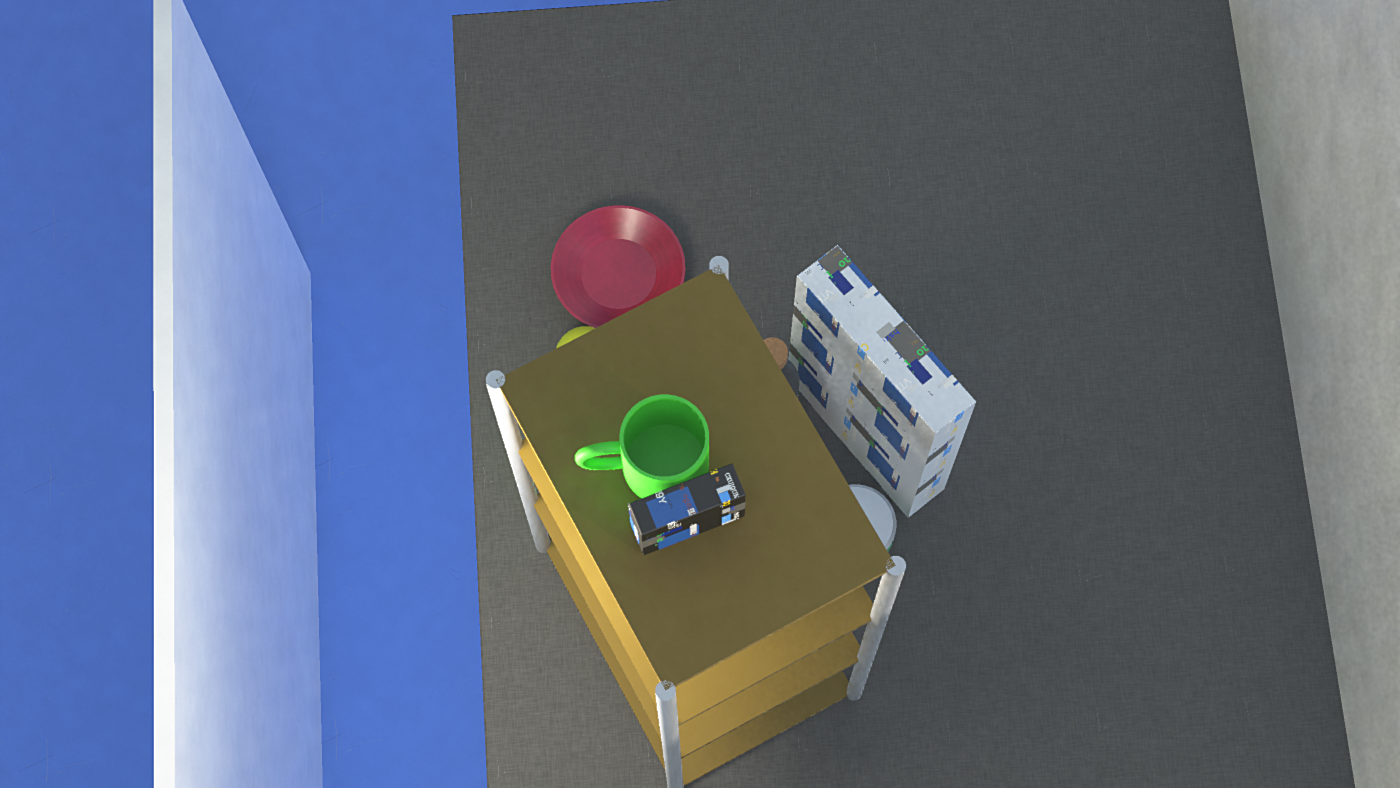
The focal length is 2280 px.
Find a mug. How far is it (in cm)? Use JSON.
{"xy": [655, 445], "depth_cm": 185.8}
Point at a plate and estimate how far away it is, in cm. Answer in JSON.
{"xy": [614, 263], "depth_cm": 251.2}
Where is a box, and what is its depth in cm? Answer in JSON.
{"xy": [876, 382], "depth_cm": 218.7}
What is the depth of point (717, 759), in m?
2.341
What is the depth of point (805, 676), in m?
2.179
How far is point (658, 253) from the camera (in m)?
2.511
